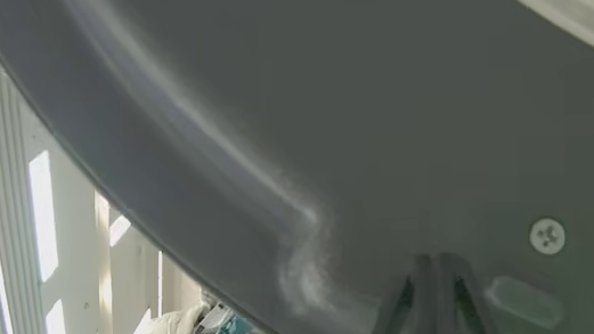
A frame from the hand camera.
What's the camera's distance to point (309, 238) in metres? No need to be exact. 0.13
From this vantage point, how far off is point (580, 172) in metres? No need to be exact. 0.12
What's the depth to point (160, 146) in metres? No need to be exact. 0.13
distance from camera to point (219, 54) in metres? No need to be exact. 0.13
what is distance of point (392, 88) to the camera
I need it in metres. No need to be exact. 0.13
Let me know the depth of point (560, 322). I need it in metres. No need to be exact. 0.11
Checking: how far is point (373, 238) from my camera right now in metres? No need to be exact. 0.12
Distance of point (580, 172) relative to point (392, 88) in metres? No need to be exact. 0.05
